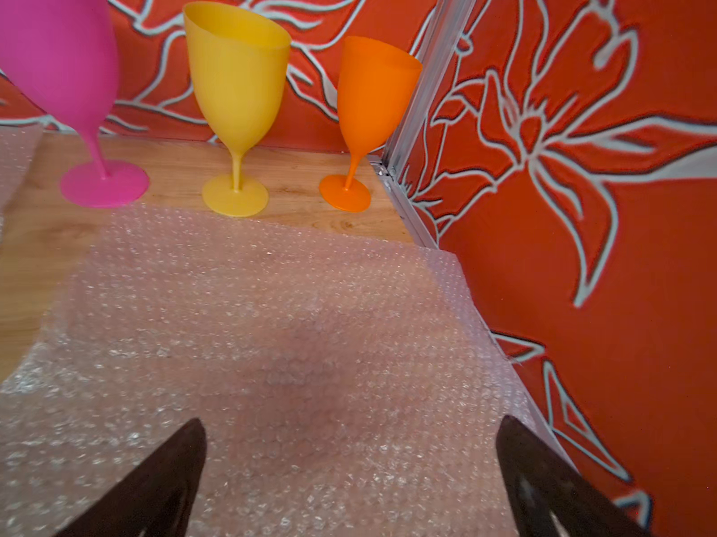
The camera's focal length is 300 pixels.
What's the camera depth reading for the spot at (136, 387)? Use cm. 20.8
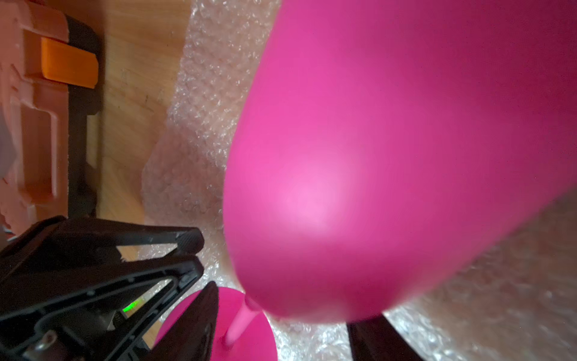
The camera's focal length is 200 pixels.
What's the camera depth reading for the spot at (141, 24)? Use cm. 19.0
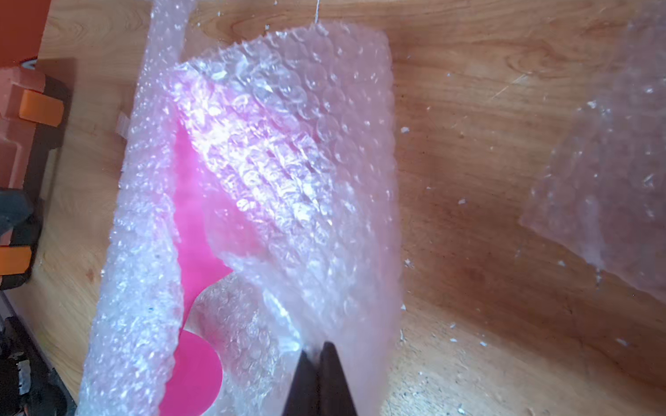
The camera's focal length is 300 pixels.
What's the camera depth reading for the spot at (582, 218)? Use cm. 12.7
